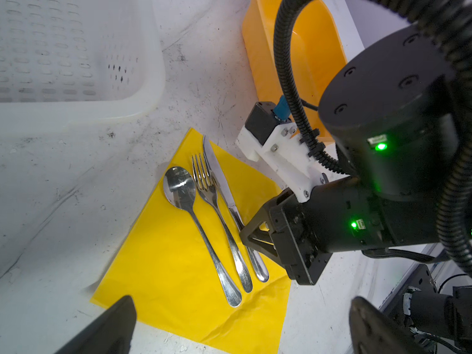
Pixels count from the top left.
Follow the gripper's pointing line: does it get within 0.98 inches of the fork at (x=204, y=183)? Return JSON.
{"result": false}
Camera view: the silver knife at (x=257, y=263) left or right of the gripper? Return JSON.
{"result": "right"}
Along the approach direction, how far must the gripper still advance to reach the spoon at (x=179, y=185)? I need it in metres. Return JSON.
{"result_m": 0.150}
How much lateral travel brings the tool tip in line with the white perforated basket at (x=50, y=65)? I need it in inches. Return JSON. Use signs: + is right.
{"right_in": -7.3}
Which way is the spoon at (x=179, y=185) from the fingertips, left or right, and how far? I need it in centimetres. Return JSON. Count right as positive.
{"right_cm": -6.9}
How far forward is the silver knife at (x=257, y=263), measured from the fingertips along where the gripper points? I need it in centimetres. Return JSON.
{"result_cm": 13.8}
